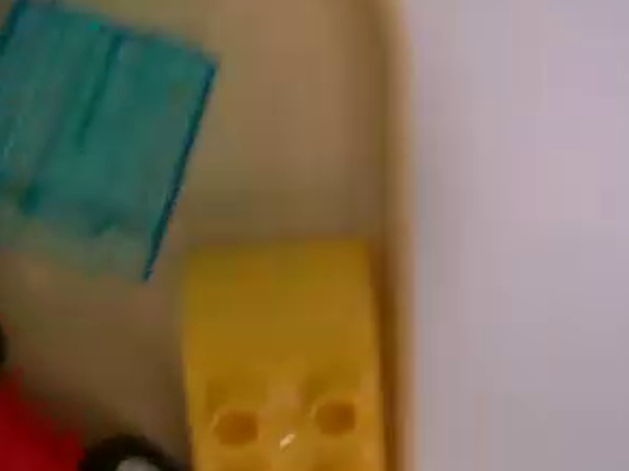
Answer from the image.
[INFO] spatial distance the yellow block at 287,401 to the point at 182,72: 58 mm
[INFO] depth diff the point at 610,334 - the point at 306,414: 29 mm
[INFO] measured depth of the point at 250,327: 139 mm
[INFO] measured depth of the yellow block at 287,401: 141 mm
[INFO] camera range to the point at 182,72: 141 mm
